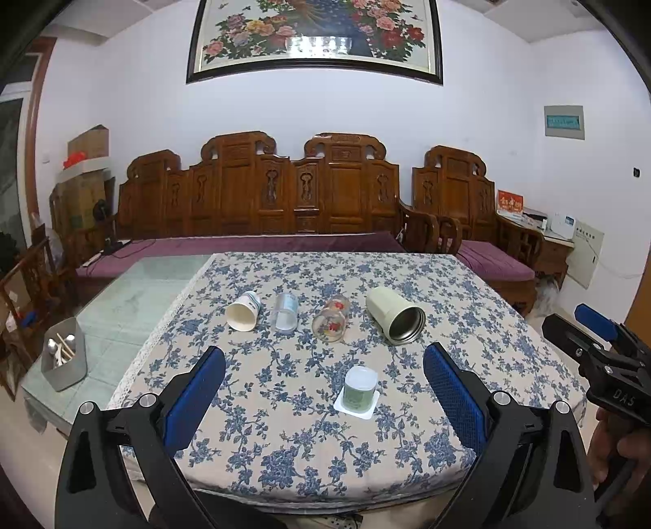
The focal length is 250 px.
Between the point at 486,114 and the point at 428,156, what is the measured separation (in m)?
0.69

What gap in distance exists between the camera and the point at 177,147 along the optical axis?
1397 mm

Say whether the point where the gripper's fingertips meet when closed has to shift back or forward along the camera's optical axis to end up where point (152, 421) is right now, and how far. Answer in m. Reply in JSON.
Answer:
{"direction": "back", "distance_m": 0.075}

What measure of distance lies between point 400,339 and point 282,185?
1295 mm

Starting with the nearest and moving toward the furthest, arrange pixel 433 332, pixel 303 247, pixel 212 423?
pixel 212 423 < pixel 433 332 < pixel 303 247

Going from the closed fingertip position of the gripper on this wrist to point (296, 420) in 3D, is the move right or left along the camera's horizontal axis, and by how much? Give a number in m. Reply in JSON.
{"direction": "left", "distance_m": 0.044}

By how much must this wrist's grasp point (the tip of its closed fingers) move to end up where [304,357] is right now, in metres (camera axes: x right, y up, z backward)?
(-0.039, -0.119, -0.328)

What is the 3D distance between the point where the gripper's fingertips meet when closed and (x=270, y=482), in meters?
0.26

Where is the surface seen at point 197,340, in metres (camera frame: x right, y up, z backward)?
(-0.275, -0.137, -0.478)

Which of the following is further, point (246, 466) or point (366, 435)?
point (366, 435)

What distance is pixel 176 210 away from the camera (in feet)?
4.89

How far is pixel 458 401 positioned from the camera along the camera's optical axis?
7.4 centimetres

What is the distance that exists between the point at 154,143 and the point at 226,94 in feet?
2.17

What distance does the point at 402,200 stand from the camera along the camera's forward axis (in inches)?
63.64

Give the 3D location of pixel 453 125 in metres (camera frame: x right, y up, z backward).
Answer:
(0.921, 1.082, -1.381)

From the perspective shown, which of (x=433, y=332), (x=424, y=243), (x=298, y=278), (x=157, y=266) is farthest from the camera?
(x=424, y=243)

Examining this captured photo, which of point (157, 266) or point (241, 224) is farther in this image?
point (241, 224)

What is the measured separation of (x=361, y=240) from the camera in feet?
4.69

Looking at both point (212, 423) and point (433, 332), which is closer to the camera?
point (212, 423)

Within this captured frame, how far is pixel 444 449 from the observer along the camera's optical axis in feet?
0.90

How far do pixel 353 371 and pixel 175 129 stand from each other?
1919 mm

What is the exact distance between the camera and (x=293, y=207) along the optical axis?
1.53 meters

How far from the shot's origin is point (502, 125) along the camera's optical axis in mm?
1338

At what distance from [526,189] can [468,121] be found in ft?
2.58

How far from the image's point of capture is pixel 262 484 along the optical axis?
0.760ft

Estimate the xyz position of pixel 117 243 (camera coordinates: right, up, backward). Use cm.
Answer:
(-150.7, 23.9, -133.7)

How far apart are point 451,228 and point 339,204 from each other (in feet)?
2.37
